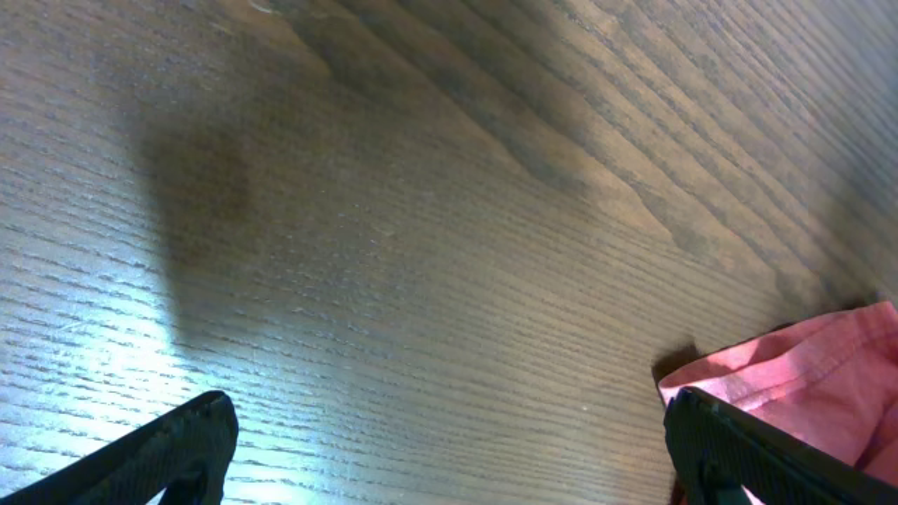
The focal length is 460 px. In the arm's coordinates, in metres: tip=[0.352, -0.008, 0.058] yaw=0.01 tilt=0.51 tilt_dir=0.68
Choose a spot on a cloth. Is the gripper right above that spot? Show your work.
Cloth: pixel (808, 376)
Spot straight below the gripper: (369, 319)
Gap right in the picture ≈ 0.246 m
Gap up in the picture ≈ -0.058 m
Picture right, in the arm's axes = (cos(yaw), sin(yaw)) = (cos(0.01), sin(0.01)) = (1.000, 0.010)
Picture up, in the arm's axes = (-sin(yaw), cos(yaw)) = (-0.010, 1.000)
Move = gap right × picture right + gap up × picture up = 0.246 × (1.000, 0.010) + (-0.058) × (-0.010, 1.000) = (0.247, -0.056) m
New position = tip + move = (0.352, -0.008) + (0.247, -0.056) = (0.599, -0.064) m
Distance to move = √(0.247² + (-0.056)²) = 0.253 m
Lined up (within 0.02 m)? 0.253 ≥ 0.02, so no
